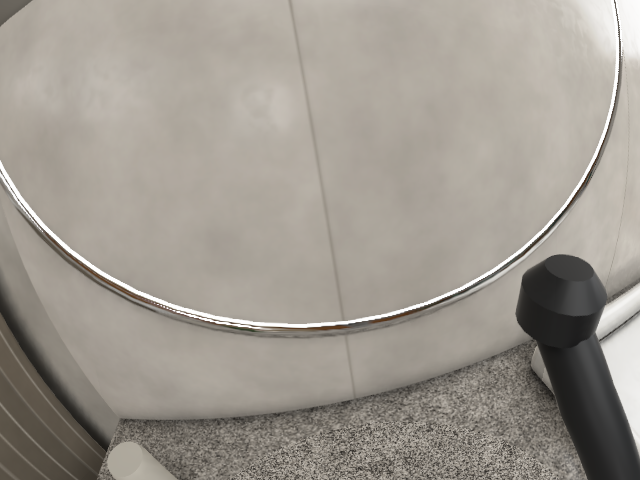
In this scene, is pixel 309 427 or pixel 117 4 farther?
pixel 309 427

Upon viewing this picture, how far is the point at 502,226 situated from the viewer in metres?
0.359

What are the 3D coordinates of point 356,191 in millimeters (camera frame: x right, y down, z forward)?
(39, -52, 321)

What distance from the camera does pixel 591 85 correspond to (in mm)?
294

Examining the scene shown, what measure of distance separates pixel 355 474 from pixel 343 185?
14.71 inches

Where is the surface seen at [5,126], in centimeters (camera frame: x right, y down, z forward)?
(-42.3, -15.3, 22.5)

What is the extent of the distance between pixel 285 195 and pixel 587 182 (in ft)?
1.548

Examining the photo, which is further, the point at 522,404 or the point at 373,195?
the point at 522,404

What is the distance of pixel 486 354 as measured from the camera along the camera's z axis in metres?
0.450

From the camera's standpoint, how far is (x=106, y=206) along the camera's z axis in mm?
290

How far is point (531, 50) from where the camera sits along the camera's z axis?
273 mm

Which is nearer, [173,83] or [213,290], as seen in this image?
[173,83]

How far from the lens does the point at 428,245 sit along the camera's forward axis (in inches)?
13.97

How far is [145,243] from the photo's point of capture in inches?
12.30

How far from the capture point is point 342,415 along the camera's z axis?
1.377 feet

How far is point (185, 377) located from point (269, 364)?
0.136 metres

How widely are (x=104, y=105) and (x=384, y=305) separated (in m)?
0.416

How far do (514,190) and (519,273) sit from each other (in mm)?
137

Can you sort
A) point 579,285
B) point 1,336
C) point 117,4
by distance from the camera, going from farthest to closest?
point 1,336 → point 117,4 → point 579,285

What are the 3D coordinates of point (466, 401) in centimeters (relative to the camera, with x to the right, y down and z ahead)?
(23.1, 25.4, 39.0)

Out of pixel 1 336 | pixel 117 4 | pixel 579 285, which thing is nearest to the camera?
pixel 579 285

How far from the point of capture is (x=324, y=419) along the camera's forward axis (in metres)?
0.417

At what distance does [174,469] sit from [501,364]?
572 millimetres
